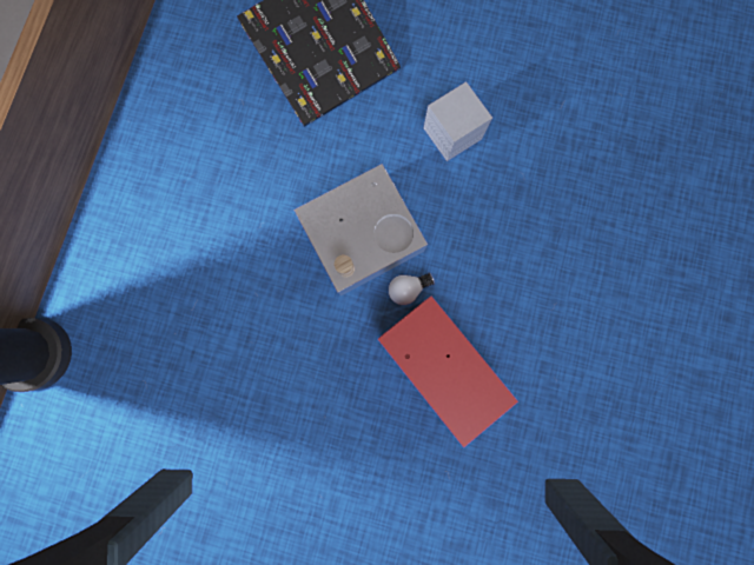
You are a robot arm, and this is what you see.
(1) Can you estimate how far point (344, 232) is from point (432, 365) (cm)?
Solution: Approximately 18.5 cm.
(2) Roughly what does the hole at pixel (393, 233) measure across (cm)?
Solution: Approximately 4.7 cm.
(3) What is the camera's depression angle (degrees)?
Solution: Approximately 83°.
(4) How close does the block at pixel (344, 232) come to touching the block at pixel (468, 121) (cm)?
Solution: Approximately 8.4 cm.
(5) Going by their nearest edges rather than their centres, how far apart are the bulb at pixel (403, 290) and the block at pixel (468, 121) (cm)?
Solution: Approximately 15.4 cm.
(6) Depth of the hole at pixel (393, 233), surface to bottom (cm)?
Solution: Approximately 0.9 cm.
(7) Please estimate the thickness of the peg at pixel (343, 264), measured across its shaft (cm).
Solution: Approximately 2.0 cm.
